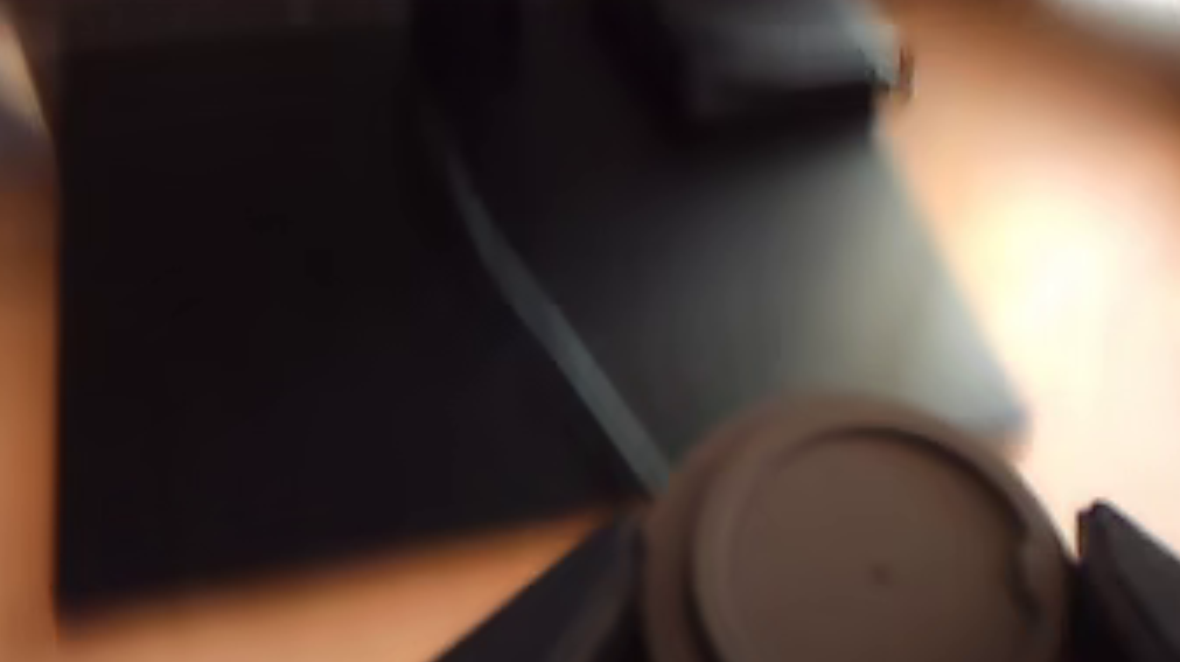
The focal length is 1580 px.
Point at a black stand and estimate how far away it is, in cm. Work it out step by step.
Pixel: (302, 383)
Opposite edges: (61, 319), (887, 162)
Size in the image = √((887 - 61)² + (319 - 162)²) = 841 px
True size ≈ 16.2 cm
Depth = focal length × true size / size in the image = 1580 × 16.2 / 841 = 30.4 cm
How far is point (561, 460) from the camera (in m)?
0.276
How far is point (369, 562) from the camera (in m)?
0.261
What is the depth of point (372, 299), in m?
0.293
